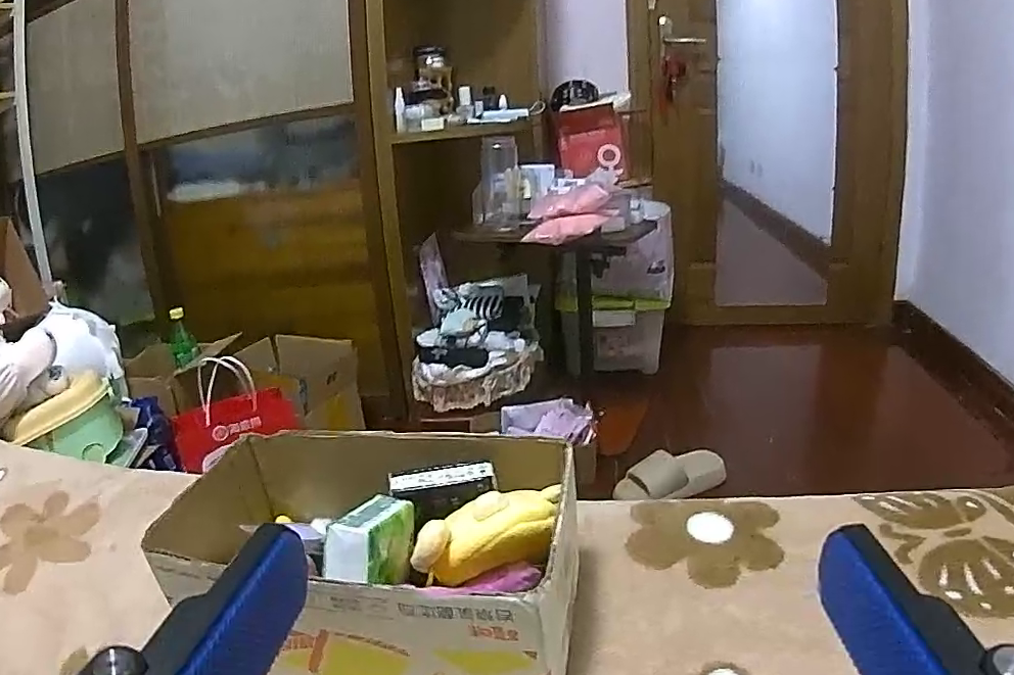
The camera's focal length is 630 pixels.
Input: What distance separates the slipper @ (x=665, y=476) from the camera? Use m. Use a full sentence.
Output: From the viewpoint of this photo, the slipper @ (x=665, y=476) is 1.163 m away.
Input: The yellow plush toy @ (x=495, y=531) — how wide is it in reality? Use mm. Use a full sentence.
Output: Side to side, the width of the yellow plush toy @ (x=495, y=531) is about 41 mm.
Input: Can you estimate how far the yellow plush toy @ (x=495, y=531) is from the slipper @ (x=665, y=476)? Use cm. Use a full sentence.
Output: In the real scene, the slipper @ (x=665, y=476) and the yellow plush toy @ (x=495, y=531) are separated by 88.1 cm, point to point.
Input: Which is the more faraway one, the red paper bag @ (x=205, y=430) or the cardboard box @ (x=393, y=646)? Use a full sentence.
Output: Out of the red paper bag @ (x=205, y=430) and the cardboard box @ (x=393, y=646), the one further from the camera is the red paper bag.
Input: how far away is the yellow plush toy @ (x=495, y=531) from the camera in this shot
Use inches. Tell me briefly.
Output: The depth of the yellow plush toy @ (x=495, y=531) is 12.7 in.
